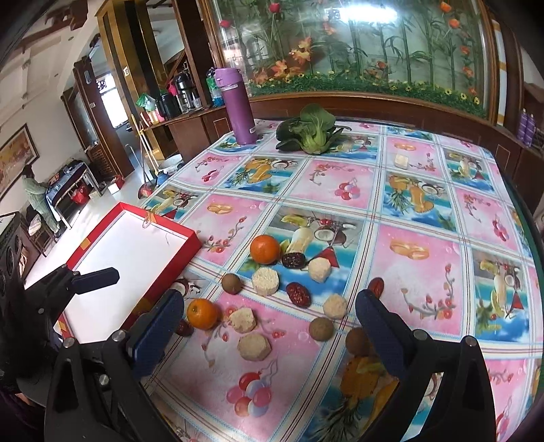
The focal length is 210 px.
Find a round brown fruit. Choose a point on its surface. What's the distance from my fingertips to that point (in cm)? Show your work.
Where the fingertips would meet: at (271, 287), depth ~ 12.9 cm
Round brown fruit: at (231, 283), depth ~ 21.0 cm
Ahead = object depth - fingertip depth = 21.0 - 12.9 = 8.1 cm
Right of the fingertips ~ -4.1 cm
Down from the fingertips ~ 1.9 cm
Total distance = sqrt(ahead**2 + right**2 + down**2) = sqrt(8.1**2 + (-4.1)**2 + 1.9**2) = 9.3 cm
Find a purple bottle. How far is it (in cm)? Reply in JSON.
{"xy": [229, 80], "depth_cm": 40.2}
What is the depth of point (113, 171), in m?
2.910
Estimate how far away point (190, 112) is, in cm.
137.9
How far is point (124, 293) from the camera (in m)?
0.236
